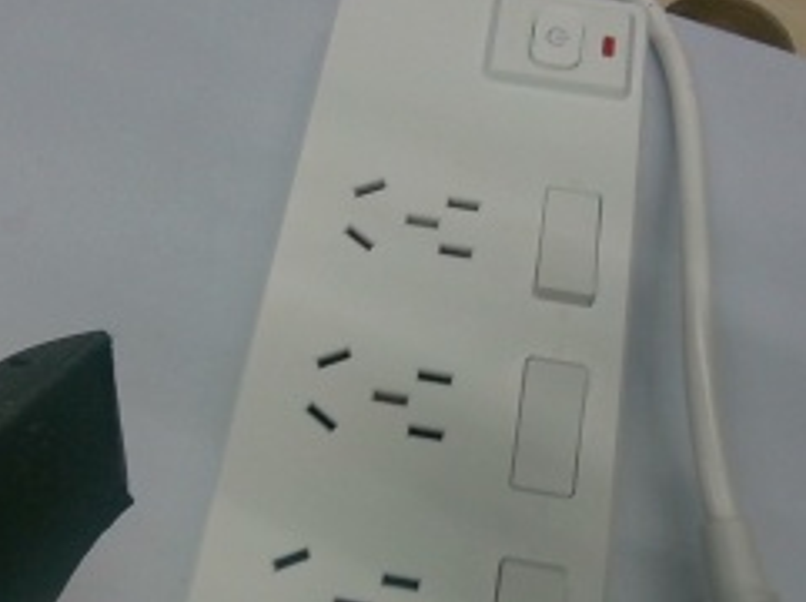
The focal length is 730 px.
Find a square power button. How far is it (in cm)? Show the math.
Pixel: (560, 41)
Opposite edges: (494, 33), (629, 52)
Apparent span = √((629 - 494)² + (52 - 33)²) = 136 px
Actual span ≈ 3.6 cm
Depth = focal length × actual span / apparent span = 730 × 3.6 / 136 = 19.3 cm
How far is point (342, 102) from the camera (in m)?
0.189
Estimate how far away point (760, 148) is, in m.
0.211
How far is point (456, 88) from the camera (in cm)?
19.0
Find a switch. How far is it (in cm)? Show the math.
Pixel: (563, 285)
Opposite edges: (539, 243), (595, 250)
Apparent span = √((595 - 539)² + (250 - 243)²) = 56 px
Actual span ≈ 1.3 cm
Depth = focal length × actual span / apparent span = 730 × 1.3 / 56 = 16.9 cm
